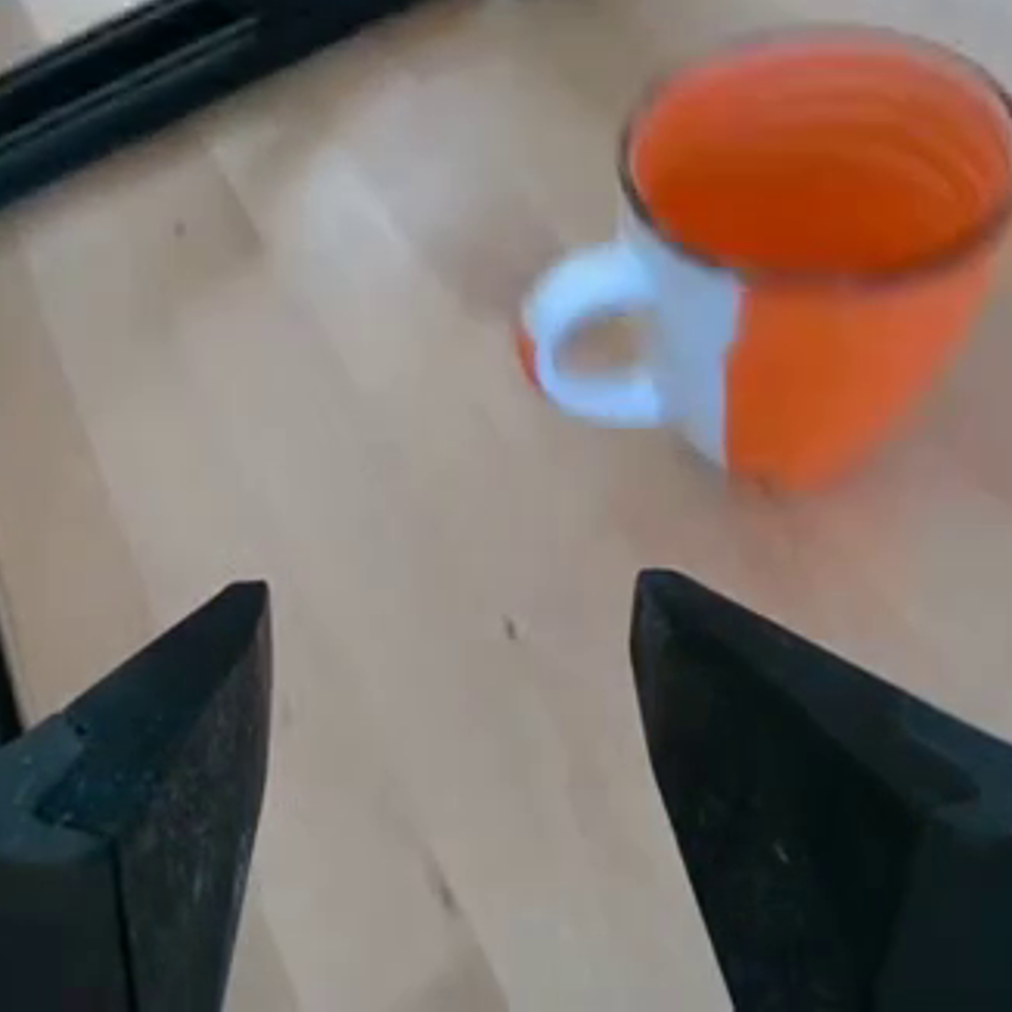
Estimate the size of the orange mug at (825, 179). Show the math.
Real size ≈ 11.0 cm
Edges: (680, 431), (907, 38)
Size in the image = √((907 - 680)² + (431 - 38)²) = 454 px
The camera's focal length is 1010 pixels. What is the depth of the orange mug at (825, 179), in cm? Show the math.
Depth = focal length · real size / size in the image = 1010 · 11.0 / 454 = 24.5 cm
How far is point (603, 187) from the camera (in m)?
0.38
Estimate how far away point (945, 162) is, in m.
0.24
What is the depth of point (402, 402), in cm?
34.6
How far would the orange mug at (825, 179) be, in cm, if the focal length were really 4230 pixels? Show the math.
Depth = focal length · real size / size in the image = 4230 · 11.0 / 454 = 102.5 cm
